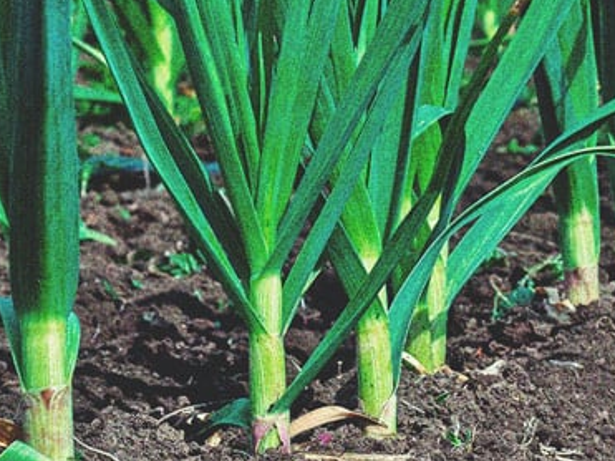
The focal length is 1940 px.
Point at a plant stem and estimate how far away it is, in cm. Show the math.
Pixel: (267, 365)
Edges: (266, 276), (267, 450)
Size in the image = sqrt((267 - 266)^2 + (450 - 276)^2) = 174 px
Physical size ≈ 8.0 cm
Distance = focal length * physical size / size in the image = 1940 * 8.0 / 174 = 89.2 cm
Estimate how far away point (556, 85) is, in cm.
104.3
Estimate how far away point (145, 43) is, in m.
1.523
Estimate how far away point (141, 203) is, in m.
1.380
